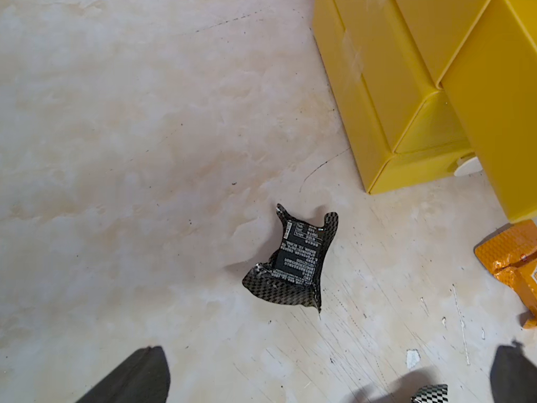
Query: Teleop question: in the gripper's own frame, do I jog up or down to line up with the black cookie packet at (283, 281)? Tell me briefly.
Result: The gripper should go down.
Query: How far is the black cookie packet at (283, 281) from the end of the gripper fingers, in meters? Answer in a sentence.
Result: The distance separating the black cookie packet at (283, 281) from the fingertips is 0.182 m.
